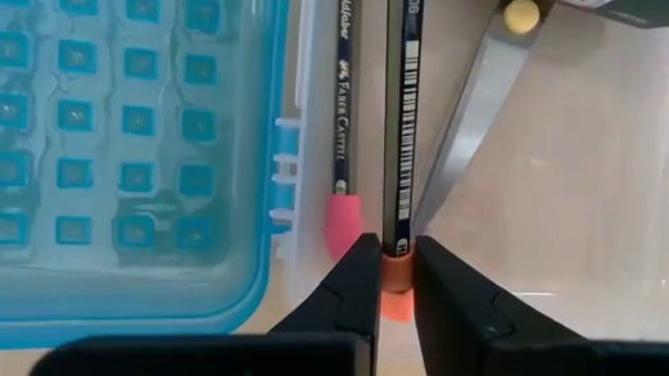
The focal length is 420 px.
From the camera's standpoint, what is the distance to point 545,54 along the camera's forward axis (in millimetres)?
132

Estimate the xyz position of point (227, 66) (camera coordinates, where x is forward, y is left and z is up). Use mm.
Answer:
(128, 32, 37)

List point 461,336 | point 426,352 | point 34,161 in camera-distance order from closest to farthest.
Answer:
point 461,336
point 426,352
point 34,161

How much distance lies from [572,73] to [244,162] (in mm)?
110

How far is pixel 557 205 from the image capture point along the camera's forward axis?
134 millimetres

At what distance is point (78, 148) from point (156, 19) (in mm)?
44

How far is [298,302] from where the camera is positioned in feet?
0.43

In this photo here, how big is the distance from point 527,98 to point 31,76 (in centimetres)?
15.0

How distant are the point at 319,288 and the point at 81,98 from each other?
97 millimetres

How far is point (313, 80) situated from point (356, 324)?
3.38 inches

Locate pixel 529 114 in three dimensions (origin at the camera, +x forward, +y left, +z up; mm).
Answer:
(133, -65, 24)

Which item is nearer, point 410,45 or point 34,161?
point 410,45

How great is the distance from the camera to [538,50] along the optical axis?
0.433ft

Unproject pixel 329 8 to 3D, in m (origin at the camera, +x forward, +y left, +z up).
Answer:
(0.126, 0.001, 0.054)

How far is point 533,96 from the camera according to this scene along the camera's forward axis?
0.13 meters

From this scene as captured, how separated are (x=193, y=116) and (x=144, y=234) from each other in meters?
0.04

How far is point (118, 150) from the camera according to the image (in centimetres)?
12.8

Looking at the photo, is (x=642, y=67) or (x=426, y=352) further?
(x=642, y=67)

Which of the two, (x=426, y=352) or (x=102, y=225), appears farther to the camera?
(x=102, y=225)

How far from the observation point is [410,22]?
0.268 ft

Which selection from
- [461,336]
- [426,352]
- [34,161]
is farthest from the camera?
[34,161]

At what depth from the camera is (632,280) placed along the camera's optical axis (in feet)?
0.45

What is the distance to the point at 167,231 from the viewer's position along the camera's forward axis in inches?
5.13
